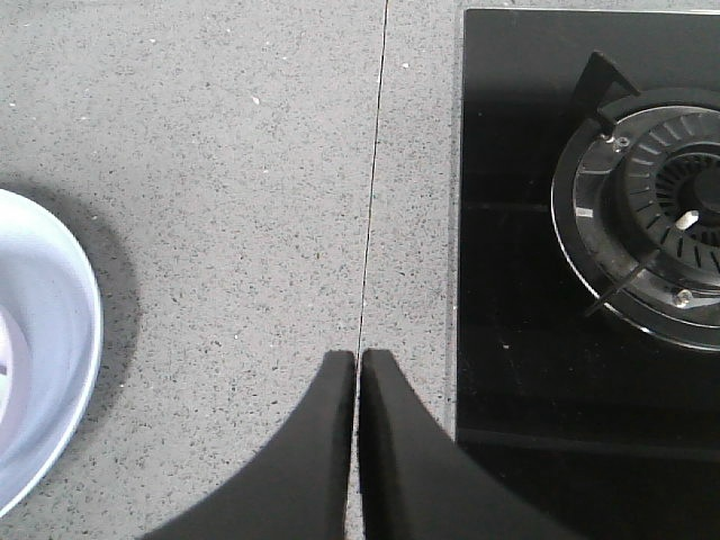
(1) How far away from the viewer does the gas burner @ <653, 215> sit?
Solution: 324 millimeters.
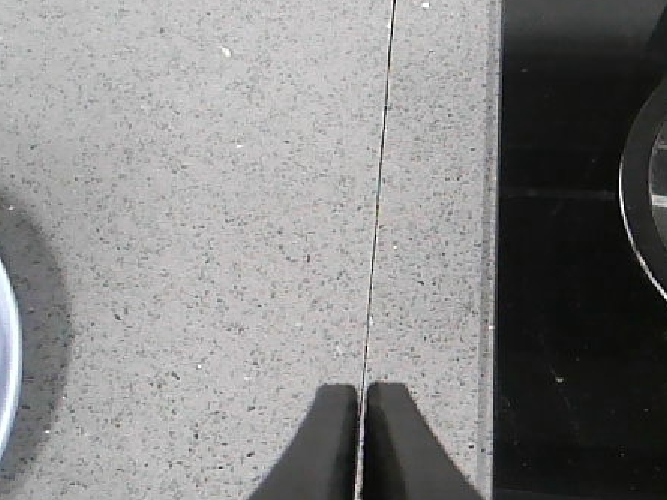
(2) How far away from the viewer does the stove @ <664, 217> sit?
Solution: 343 millimeters.
